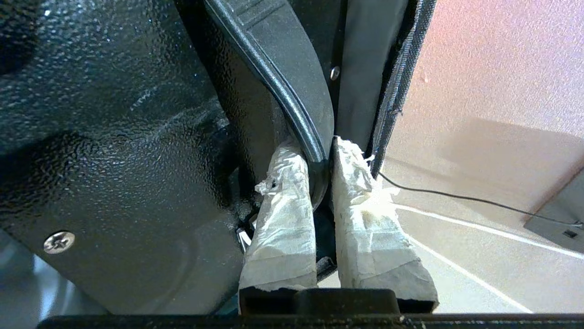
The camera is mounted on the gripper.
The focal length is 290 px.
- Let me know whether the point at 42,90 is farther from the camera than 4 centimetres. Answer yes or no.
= yes
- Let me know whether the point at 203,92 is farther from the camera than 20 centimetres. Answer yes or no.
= no
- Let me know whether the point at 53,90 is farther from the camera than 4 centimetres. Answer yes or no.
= yes
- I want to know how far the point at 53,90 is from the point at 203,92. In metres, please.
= 0.055
